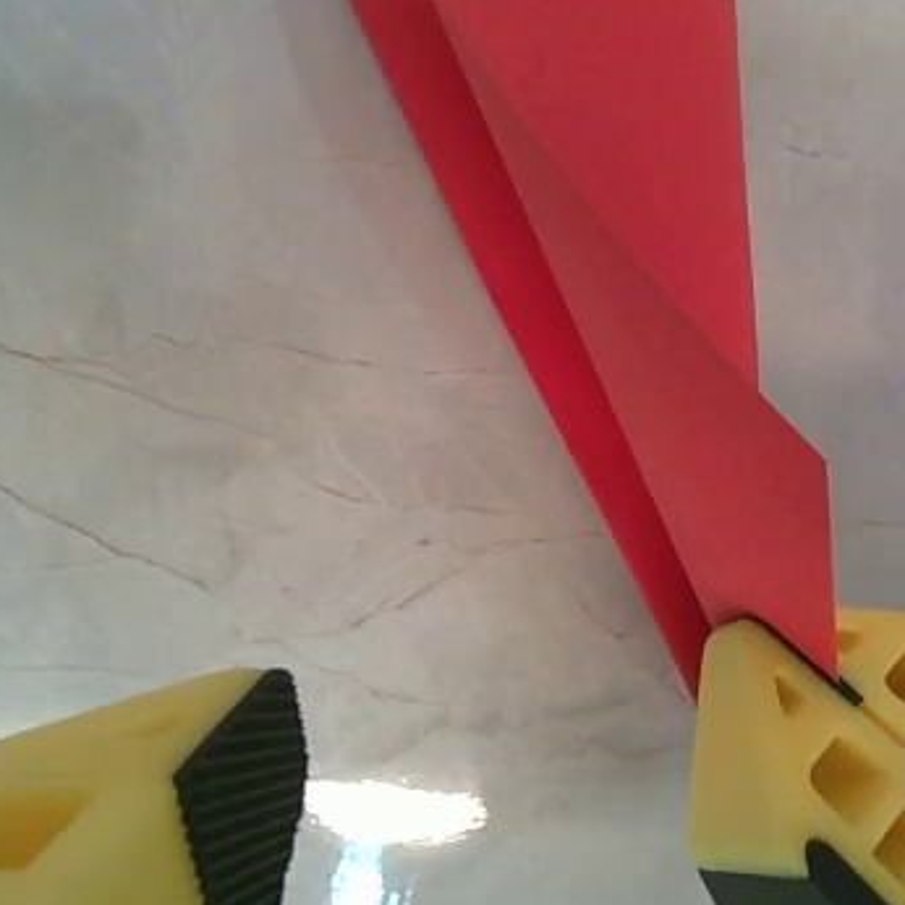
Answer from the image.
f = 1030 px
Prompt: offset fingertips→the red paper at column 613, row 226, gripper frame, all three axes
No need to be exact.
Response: 2 mm right, 7 mm up and 111 mm forward

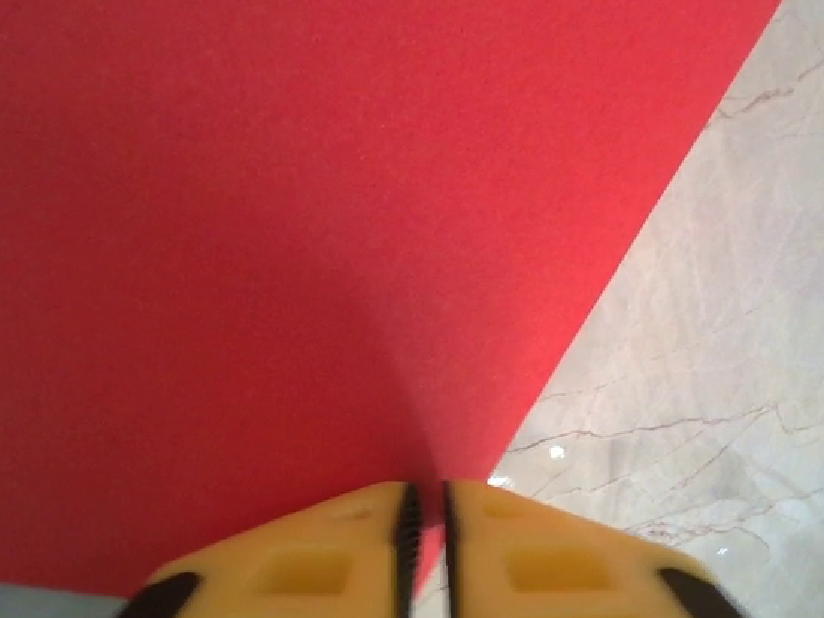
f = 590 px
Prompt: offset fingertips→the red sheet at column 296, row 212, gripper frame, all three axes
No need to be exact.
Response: 15 mm left, 50 mm up and 2 mm back

